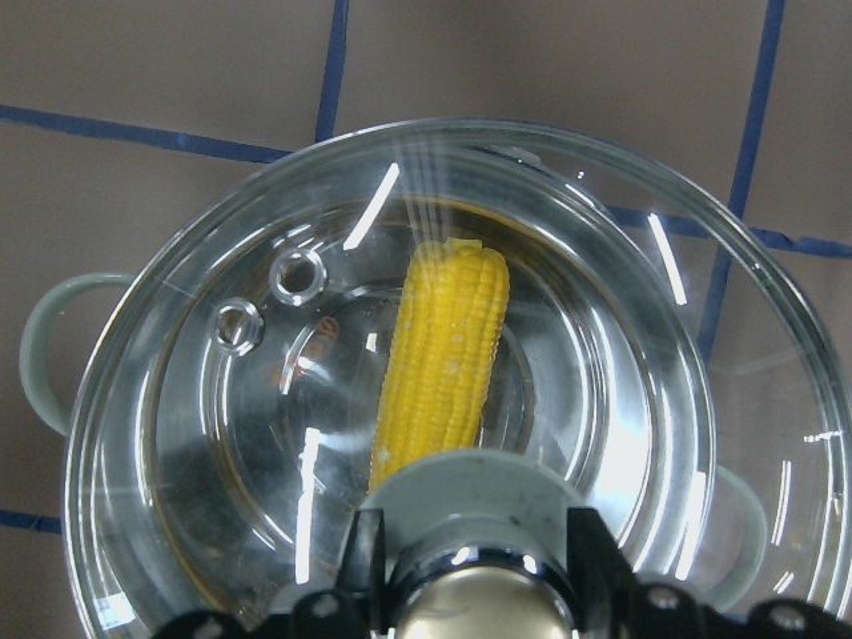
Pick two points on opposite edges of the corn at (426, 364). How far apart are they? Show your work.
Physical size ≈ 4.6 cm
Edges: (391, 357), (488, 378)
Size in pixels = sqrt((488 - 391)^2 + (378 - 357)^2) = 99 px
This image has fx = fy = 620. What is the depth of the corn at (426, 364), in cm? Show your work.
Distance from the camera = focal length * physical size / size in pixels = 620 * 4.6 / 99 = 28.8 cm
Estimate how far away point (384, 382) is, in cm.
29.4
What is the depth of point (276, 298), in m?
0.278
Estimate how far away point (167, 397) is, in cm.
24.8
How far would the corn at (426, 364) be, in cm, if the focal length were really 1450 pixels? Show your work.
Distance from the camera = focal length * physical size / size in pixels = 1450 * 4.6 / 99 = 67.4 cm
